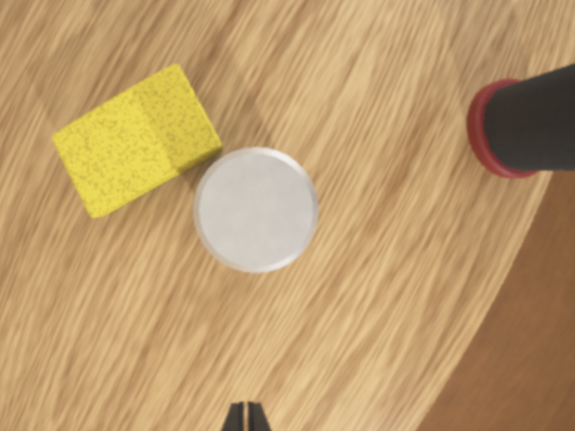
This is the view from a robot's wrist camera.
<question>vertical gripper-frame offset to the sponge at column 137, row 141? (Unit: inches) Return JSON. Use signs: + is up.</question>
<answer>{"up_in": 3.9}</answer>
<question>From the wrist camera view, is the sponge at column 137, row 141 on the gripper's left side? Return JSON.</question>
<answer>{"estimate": true}</answer>
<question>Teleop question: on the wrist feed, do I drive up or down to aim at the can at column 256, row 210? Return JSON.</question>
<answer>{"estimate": "up"}</answer>
